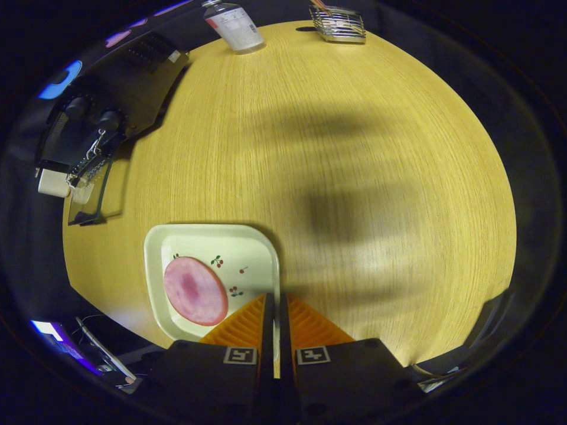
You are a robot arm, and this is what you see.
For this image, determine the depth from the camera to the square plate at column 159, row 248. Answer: Approx. 0.179 m.
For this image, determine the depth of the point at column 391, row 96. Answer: Approx. 0.132 m.
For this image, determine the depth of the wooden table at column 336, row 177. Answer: Approx. 0.143 m.
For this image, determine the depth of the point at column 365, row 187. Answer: Approx. 0.136 m.
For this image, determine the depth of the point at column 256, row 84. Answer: Approx. 0.178 m.
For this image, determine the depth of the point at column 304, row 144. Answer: Approx. 0.154 m.
